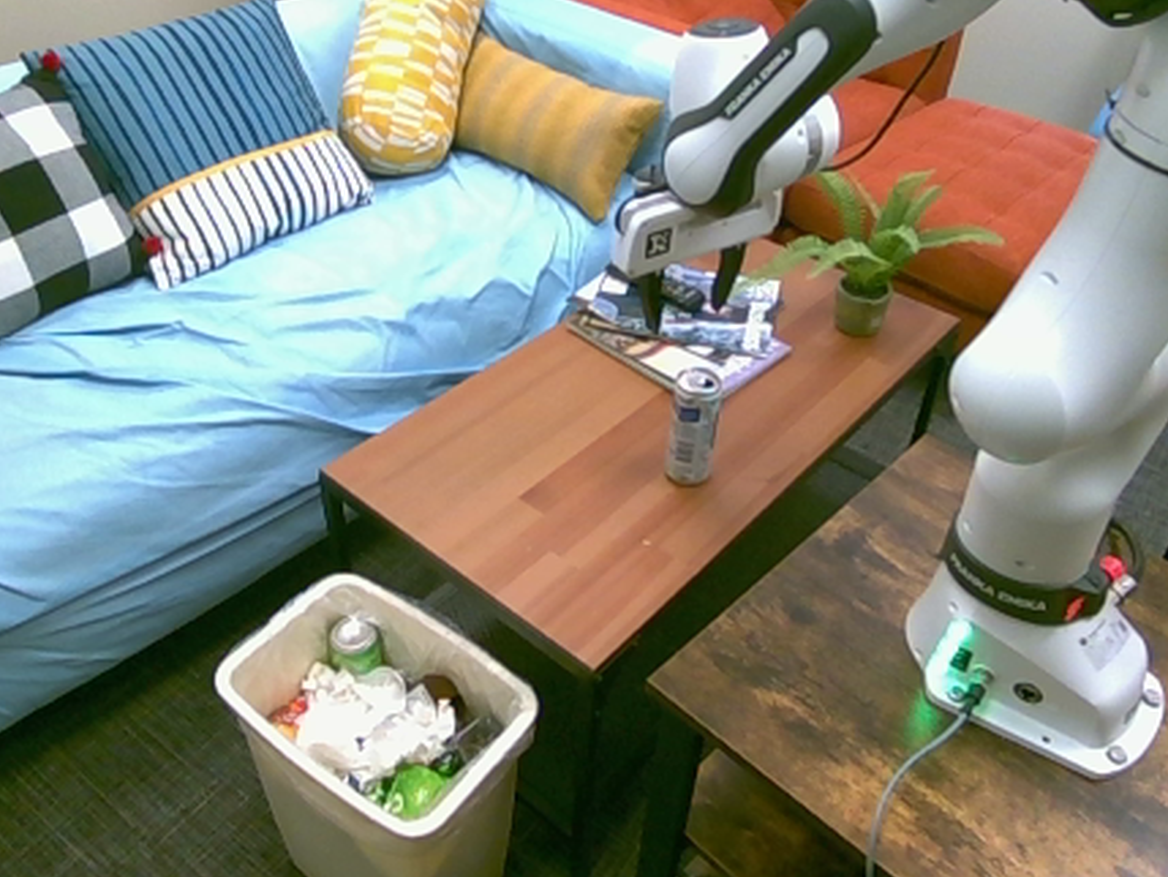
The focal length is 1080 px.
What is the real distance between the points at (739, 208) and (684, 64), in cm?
16.7
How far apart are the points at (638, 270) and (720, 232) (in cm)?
10.3
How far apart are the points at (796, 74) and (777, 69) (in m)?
0.017
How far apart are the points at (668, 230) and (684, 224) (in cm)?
2.0
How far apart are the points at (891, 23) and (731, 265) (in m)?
0.436
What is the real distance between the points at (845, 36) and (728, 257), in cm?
41.4
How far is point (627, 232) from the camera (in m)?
1.105
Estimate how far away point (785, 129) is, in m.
0.879
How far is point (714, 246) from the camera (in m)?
1.165
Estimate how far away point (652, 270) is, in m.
1.141
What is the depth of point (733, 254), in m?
1.199
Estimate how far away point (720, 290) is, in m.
1.234
